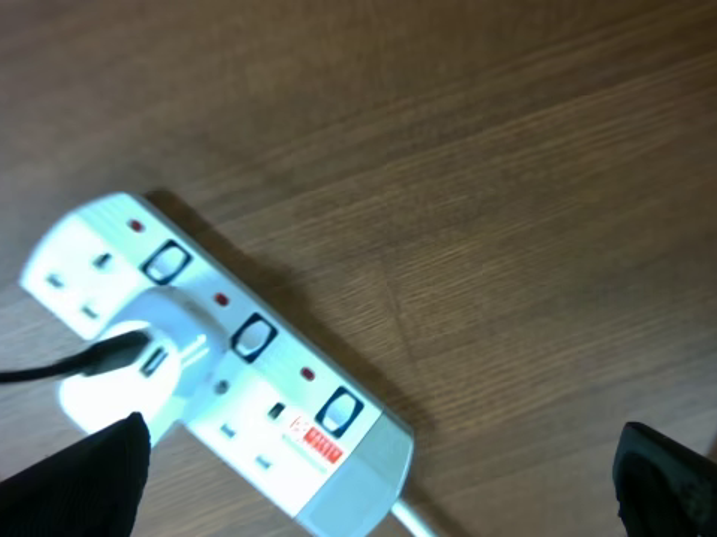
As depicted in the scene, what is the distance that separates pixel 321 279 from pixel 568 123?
15.2cm

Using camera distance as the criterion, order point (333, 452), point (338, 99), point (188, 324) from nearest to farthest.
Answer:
point (188, 324) < point (333, 452) < point (338, 99)

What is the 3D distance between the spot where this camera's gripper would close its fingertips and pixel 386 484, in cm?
15.2

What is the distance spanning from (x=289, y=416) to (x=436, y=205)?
12.8cm

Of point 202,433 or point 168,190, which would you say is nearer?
point 202,433

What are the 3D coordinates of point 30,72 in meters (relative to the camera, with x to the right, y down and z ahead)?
(-0.176, -0.106, 0.267)

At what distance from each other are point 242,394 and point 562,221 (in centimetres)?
18.1

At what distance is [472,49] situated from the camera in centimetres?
24.8

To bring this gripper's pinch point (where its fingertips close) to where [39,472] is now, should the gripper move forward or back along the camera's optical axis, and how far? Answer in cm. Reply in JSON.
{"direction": "back", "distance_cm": 2.3}

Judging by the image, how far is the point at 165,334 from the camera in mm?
200

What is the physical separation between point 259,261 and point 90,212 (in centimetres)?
8.3

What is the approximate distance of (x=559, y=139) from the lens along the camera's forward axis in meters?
0.245

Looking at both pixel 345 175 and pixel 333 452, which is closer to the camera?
pixel 333 452

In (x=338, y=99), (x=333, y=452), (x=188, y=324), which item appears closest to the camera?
(x=188, y=324)

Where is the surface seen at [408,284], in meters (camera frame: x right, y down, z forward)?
(0.027, 0.008, 0.252)

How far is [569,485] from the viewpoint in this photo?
246mm

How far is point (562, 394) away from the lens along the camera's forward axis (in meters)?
0.246

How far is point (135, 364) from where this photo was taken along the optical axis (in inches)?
7.90

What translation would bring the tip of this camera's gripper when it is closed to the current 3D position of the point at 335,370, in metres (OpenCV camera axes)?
(-0.016, 0.016, 0.144)

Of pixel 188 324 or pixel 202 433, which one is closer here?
pixel 188 324

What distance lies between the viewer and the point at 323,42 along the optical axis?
0.254 metres

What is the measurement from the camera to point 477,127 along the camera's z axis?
0.248 meters

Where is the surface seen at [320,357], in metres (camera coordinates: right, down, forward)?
(-0.018, 0.044, 0.239)

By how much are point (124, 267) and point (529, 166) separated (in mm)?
207

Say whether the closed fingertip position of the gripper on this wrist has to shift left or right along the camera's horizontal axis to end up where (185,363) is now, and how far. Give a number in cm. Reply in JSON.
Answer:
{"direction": "left", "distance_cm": 7.5}

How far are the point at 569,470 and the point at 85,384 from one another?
23.4 cm

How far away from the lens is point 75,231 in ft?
0.778
